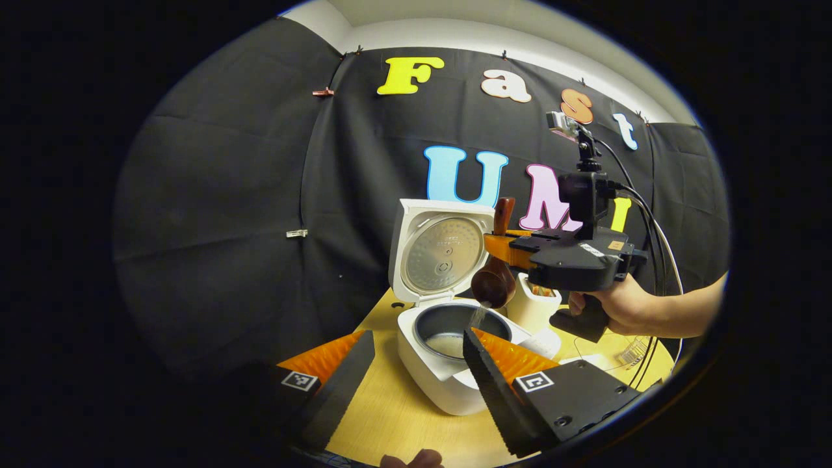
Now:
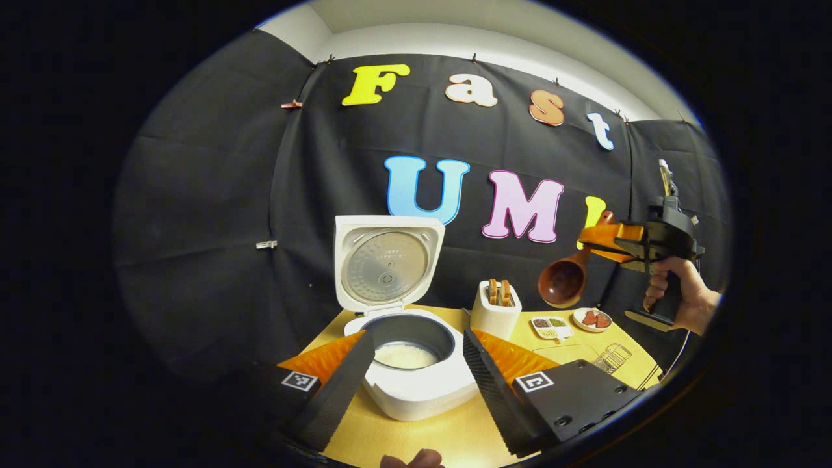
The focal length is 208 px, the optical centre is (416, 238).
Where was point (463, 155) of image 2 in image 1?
[501, 148]
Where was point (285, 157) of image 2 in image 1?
[317, 144]
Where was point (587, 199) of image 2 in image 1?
[615, 196]
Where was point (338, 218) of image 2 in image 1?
[403, 201]
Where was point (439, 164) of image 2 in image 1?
[479, 155]
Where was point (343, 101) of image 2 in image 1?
[378, 90]
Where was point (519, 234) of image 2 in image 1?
[553, 227]
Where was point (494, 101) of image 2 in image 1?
[528, 97]
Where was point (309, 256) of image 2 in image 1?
[342, 246]
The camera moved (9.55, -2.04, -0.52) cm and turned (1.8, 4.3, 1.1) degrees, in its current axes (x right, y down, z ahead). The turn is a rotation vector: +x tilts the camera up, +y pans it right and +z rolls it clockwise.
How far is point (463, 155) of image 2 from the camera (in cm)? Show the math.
In image 1: (501, 148)
Lens distortion: too large to triangulate
Depth by eye ≈ 77.5 cm
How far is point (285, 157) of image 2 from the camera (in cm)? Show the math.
In image 1: (317, 144)
Lens distortion: too large to triangulate
Depth by eye ≈ 74.9 cm
